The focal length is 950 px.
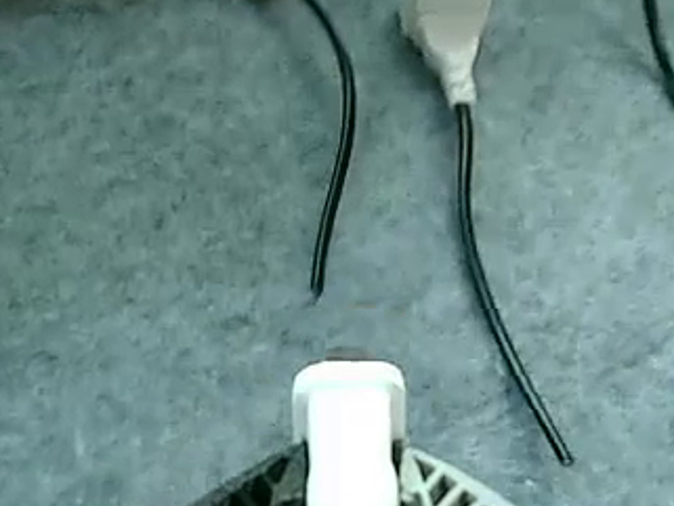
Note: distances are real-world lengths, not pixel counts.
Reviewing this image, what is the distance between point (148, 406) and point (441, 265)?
102mm

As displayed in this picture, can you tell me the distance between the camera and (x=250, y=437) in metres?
0.260

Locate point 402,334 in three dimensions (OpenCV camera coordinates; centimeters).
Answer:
(2.0, 2.5, 28.5)

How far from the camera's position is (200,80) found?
0.333 meters

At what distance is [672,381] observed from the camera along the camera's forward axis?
28.9 cm

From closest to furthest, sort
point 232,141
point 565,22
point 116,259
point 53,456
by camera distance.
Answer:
point 53,456
point 116,259
point 232,141
point 565,22

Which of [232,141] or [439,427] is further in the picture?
[232,141]

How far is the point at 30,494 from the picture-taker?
24.4 centimetres

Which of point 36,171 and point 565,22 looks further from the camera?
point 565,22

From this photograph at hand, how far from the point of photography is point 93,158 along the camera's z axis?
12.09 inches

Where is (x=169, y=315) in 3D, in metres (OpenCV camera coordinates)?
(-0.049, 0.018, 0.278)

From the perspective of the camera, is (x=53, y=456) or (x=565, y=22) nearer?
(x=53, y=456)

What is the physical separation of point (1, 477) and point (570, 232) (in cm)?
19.1

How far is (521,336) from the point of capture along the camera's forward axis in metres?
0.291

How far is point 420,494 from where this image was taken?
0.381 feet

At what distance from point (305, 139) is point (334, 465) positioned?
0.699 ft

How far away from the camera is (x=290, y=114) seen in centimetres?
33.0

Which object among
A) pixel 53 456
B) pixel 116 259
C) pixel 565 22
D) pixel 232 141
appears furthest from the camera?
pixel 565 22

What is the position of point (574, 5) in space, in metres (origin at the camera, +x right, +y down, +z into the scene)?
(0.094, -0.098, 0.383)

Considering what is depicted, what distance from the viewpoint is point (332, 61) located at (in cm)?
34.6

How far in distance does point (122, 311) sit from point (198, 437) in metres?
0.045

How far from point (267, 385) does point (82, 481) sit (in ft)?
0.184

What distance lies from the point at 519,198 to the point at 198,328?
0.119 metres
